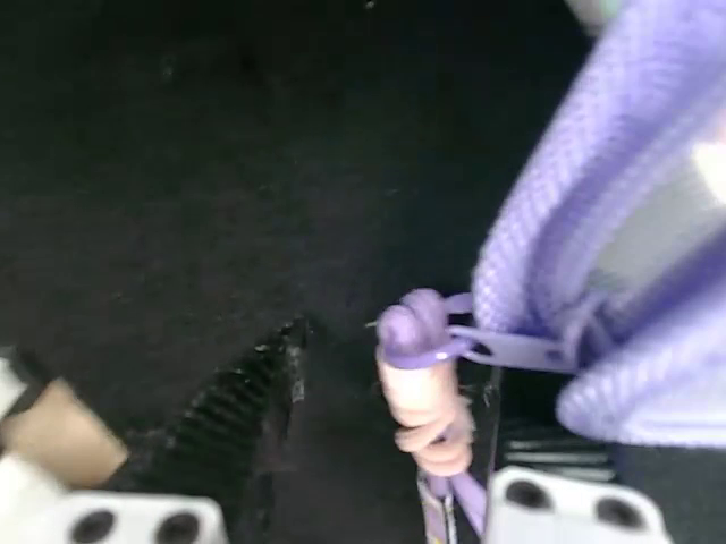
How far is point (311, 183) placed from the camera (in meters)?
0.107

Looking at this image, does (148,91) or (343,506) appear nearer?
(148,91)

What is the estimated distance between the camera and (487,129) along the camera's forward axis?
102 millimetres

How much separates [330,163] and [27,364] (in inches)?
3.52

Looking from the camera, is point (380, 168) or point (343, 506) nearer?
point (380, 168)

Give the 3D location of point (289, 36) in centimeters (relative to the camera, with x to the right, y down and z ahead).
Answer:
(-1.5, -4.4, 9.6)

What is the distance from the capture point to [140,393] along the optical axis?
0.421ft

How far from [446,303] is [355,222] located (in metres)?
0.028

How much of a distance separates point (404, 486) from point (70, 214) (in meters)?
0.107

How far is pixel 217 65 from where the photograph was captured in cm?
9.8

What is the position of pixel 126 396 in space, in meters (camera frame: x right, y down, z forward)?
(-0.061, 0.031, 0.129)

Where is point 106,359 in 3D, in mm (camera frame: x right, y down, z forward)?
(-64, 21, 124)

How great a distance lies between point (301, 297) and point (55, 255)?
0.179ft

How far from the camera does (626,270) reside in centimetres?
11.3

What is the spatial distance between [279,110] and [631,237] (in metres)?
0.078

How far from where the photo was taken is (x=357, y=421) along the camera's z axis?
13.2 cm

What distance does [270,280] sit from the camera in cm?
11.5

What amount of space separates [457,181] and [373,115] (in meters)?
0.022

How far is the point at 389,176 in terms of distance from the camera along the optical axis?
0.106 m

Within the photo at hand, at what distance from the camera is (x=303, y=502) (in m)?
0.144

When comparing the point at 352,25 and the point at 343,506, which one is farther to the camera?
the point at 343,506
